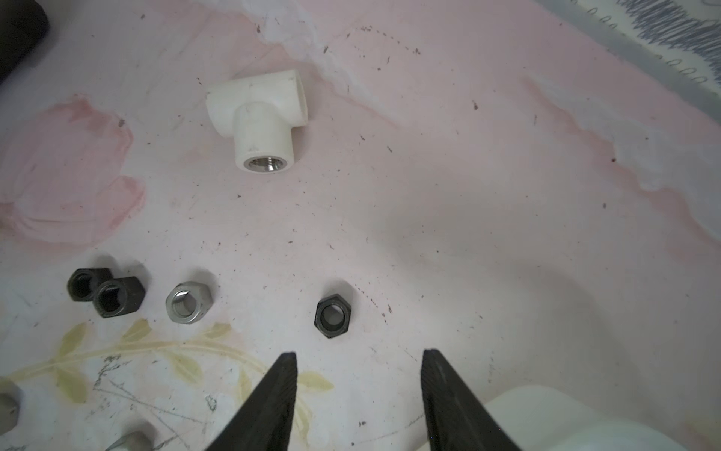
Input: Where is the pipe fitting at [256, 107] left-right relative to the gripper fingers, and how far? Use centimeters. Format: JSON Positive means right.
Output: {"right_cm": -7.1}
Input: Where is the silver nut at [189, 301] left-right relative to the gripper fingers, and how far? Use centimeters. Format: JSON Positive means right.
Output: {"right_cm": -12.4}
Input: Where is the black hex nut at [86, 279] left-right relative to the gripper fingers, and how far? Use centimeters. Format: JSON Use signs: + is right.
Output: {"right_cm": -19.7}
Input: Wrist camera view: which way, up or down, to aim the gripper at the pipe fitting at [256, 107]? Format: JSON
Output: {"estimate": "up"}
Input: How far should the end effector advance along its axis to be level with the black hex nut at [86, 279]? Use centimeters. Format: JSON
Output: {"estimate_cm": 8.2}
